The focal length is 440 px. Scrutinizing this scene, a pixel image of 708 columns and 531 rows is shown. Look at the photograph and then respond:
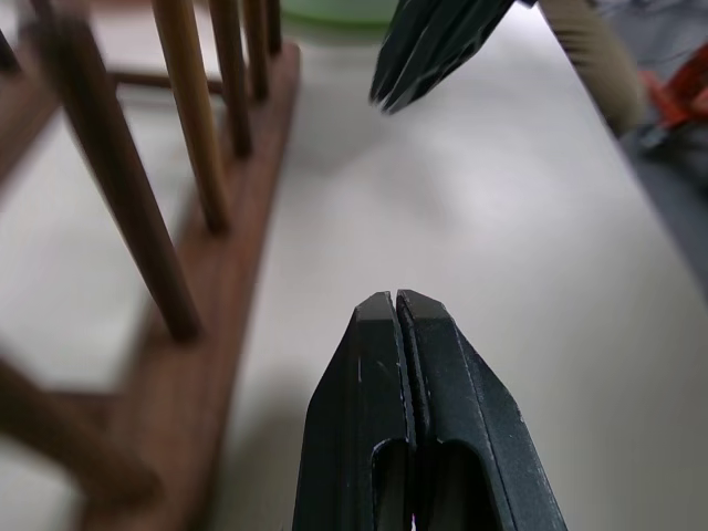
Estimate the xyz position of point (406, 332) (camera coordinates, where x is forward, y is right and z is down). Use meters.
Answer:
(0.077, 0.009, 0.011)

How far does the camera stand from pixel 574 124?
0.24m

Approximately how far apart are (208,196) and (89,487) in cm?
7.5

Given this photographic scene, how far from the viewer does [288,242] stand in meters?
0.17

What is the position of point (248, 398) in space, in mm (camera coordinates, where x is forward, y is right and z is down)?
(128, -31, 38)

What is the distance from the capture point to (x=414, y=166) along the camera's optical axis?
201mm

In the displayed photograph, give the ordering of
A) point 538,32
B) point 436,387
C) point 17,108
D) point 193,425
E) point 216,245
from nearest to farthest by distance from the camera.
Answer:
point 436,387
point 193,425
point 216,245
point 17,108
point 538,32

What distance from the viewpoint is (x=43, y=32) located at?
51 millimetres

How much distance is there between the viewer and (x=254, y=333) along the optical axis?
14.3cm

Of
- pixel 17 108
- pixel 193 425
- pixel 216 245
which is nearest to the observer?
pixel 193 425

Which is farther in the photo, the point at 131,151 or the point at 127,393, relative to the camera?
the point at 127,393

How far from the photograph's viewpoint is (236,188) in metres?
0.15

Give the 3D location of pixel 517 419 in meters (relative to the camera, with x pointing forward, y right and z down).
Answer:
(0.064, 0.024, 0.022)

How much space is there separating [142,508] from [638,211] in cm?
21.8

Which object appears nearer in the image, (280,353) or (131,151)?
(131,151)

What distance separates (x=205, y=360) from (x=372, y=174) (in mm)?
117

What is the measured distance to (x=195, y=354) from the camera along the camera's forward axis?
0.11m

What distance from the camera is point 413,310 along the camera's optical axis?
8.3cm

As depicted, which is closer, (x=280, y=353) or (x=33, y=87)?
(x=280, y=353)

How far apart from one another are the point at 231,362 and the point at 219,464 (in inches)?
1.02

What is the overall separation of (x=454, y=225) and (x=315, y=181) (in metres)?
0.06

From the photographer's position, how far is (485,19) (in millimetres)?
147

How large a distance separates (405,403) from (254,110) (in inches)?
5.54
